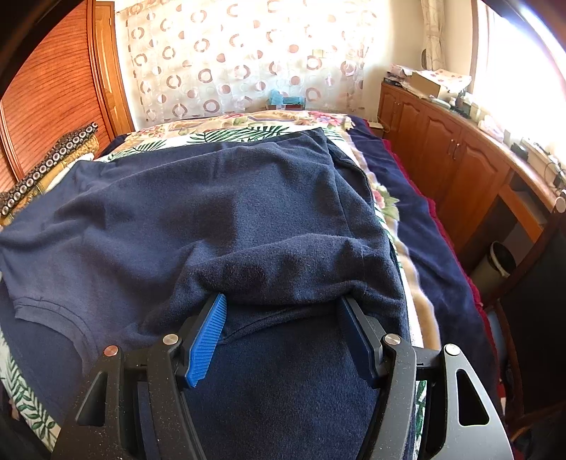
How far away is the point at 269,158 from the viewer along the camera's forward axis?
224 mm

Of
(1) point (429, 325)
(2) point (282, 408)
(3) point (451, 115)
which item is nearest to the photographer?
(2) point (282, 408)

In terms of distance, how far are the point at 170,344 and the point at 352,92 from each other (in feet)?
6.860

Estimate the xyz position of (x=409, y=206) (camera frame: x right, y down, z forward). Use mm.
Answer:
(398, -112, 601)

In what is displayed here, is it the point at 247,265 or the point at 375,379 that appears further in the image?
the point at 247,265

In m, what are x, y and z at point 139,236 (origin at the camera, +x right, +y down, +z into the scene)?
(-0.138, -0.005, 0.184)

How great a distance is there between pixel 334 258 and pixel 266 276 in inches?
1.79

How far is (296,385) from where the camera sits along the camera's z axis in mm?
105

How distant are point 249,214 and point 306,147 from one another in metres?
0.145

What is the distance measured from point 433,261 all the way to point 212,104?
79.23 inches

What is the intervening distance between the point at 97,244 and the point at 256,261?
0.600ft

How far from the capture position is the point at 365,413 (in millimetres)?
90

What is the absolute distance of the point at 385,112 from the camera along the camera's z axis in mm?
1540

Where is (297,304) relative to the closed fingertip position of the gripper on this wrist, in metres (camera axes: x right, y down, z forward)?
(0.009, 0.002, 0.003)

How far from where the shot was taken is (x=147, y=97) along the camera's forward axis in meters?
1.473

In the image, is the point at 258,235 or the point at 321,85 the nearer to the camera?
the point at 258,235

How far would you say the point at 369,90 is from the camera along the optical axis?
1.505 metres

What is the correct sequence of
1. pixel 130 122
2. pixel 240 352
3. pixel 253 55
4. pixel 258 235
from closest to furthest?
pixel 240 352, pixel 258 235, pixel 253 55, pixel 130 122

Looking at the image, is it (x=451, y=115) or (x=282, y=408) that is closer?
(x=282, y=408)

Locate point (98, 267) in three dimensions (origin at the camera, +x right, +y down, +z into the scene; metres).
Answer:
(-0.181, 0.025, 0.161)

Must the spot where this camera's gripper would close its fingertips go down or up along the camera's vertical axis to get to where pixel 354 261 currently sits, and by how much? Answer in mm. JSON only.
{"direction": "up", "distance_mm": 24}

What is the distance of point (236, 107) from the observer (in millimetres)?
1675

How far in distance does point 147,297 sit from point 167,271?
0.028m

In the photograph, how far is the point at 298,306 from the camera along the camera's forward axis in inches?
5.19

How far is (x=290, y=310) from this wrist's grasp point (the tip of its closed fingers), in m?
0.007

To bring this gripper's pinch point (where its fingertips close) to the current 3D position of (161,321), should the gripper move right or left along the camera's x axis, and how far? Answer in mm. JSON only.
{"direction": "left", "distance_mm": 82}

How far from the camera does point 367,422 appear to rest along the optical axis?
0.279 ft
